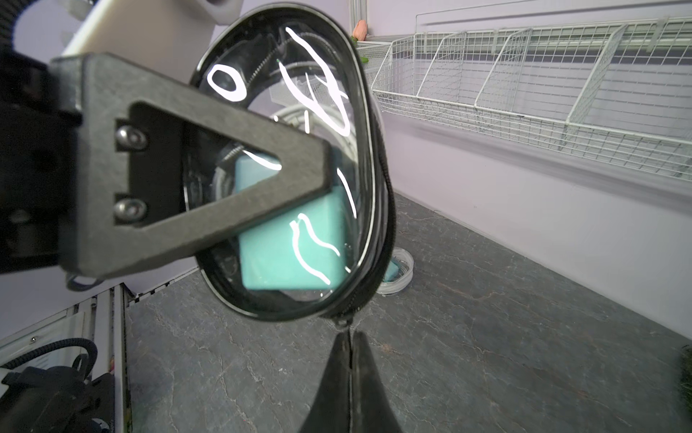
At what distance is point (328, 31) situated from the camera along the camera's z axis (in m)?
0.089

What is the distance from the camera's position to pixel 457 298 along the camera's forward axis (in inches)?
18.37

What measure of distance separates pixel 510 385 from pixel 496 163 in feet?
1.278

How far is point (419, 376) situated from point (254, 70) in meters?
0.418

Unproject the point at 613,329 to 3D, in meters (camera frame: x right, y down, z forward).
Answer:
(0.442, 0.185, 0.402)

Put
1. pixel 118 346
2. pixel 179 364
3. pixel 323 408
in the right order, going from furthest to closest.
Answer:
pixel 118 346, pixel 179 364, pixel 323 408

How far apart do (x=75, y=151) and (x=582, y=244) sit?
2.128 feet

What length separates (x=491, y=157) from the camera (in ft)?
1.763

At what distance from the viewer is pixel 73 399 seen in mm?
275

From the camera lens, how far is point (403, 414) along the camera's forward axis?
333 millimetres

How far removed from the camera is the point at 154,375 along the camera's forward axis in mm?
397

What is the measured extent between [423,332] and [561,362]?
20.2 cm

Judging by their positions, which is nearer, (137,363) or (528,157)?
(137,363)

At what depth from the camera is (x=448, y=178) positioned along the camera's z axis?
2.100 ft

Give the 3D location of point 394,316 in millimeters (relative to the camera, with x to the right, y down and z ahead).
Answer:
(86, 182, 444)

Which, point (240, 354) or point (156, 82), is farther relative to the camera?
point (240, 354)

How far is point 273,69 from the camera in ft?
0.336
